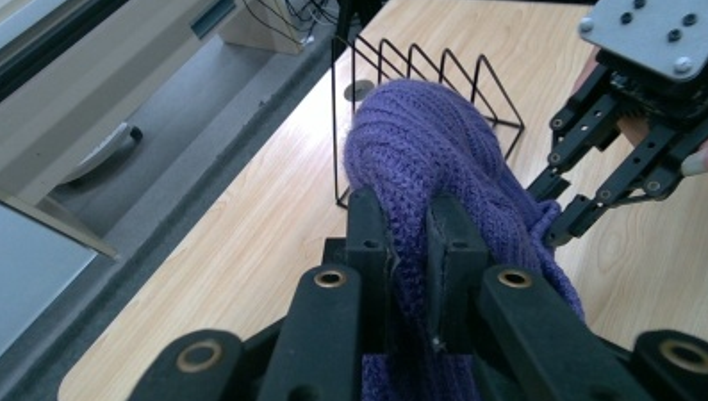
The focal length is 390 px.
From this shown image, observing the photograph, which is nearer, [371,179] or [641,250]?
[371,179]

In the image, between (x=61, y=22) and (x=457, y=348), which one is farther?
(x=61, y=22)

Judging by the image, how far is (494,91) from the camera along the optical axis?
507mm

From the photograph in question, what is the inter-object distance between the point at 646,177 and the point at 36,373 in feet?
5.402

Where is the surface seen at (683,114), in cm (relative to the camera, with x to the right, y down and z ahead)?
(16.3, -4.2, 18.7)

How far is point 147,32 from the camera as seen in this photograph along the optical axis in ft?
4.177

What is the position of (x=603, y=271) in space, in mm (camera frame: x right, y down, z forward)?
(229, 66, 350)

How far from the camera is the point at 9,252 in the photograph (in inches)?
45.92

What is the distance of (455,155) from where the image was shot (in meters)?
0.112

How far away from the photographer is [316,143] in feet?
1.825

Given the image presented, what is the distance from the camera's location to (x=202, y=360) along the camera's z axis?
0.056 m

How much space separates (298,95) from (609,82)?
4.895 ft

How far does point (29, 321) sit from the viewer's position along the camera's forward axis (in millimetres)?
1287

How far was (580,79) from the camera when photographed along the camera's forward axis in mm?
232

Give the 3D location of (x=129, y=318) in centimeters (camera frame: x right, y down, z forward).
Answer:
(-28.1, 14.7, 48.7)

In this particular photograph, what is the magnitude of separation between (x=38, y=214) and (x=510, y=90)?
1379mm

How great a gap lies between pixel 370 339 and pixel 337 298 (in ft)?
0.072

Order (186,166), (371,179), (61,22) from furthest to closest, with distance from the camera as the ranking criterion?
(186,166) > (61,22) > (371,179)

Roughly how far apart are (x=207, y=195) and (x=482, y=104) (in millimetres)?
1193

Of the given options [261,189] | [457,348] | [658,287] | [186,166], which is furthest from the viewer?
[186,166]

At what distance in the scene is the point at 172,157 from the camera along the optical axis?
1637 mm

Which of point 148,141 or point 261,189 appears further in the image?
point 148,141
